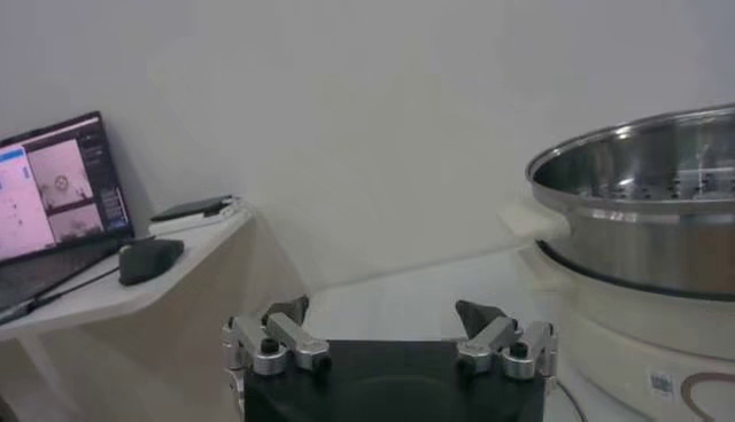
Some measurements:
The camera is separated from pixel x=144, y=209 by 78 cm.
Comparing pixel x=56, y=116 with pixel x=696, y=85, the nearer to the camera is pixel x=696, y=85.
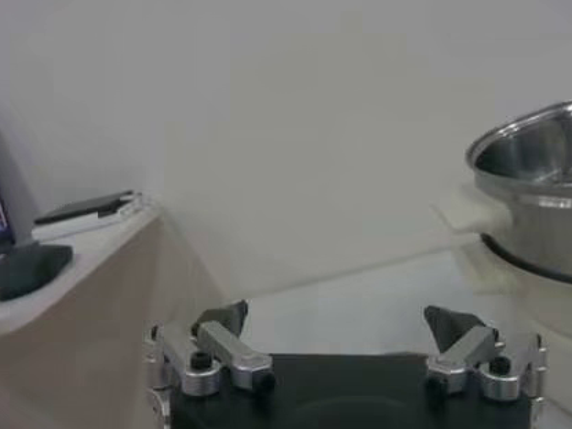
The camera is separated from pixel x=531, y=258 by 33 cm.
Comparing pixel x=552, y=367 with pixel x=387, y=51, the nearer to the camera is pixel x=552, y=367.
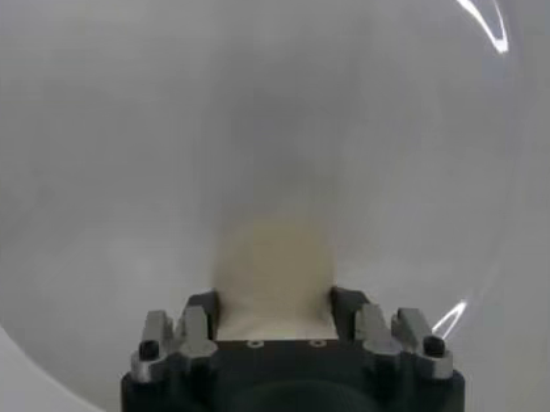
The camera is separated from pixel x=89, y=379 by 23 cm.
Comparing pixel x=257, y=352 with pixel x=537, y=16, the nearer to the camera is pixel x=257, y=352.
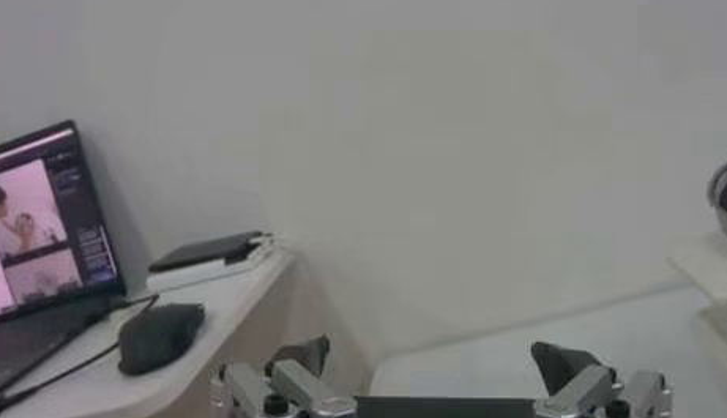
The camera is separated from pixel x=388, y=229 by 71 cm.
